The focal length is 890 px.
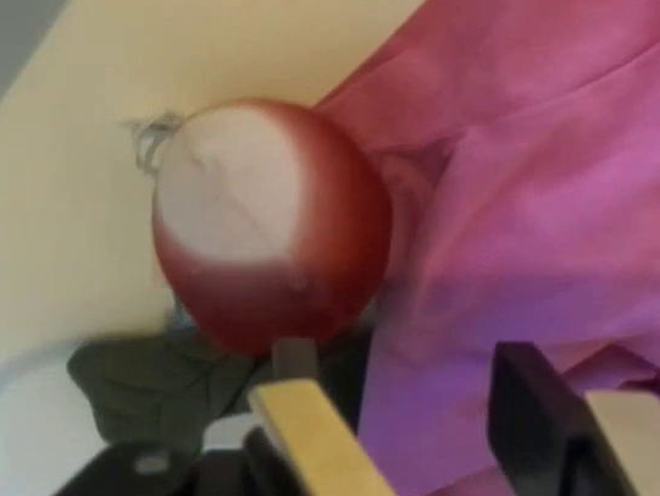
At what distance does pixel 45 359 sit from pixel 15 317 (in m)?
0.022

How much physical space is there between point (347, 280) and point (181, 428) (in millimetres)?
124

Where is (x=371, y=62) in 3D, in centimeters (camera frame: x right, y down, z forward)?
(1.3, -6.1, 30.1)

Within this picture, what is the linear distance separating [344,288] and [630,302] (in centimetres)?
9.3

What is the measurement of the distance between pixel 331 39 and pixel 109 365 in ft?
0.513

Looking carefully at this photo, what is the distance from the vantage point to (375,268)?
0.274m

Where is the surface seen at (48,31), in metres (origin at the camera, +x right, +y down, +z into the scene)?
(-0.099, -0.076, 0.310)

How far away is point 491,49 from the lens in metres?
0.286

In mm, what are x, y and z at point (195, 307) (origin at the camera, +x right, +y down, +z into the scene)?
(-41, 18, 271)

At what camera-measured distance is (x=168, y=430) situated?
13.90 inches

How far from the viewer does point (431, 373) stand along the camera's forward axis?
1.012 feet

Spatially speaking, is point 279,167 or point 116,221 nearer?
point 279,167

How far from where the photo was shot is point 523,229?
291mm

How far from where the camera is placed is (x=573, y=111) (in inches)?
11.21

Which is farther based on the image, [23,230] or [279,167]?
[23,230]

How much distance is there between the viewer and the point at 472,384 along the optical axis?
12.06 inches

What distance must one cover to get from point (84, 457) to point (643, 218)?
0.243 m

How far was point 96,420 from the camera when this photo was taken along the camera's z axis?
36.2cm

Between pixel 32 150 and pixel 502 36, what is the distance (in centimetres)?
17.1

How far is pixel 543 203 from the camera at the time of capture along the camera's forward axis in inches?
11.39
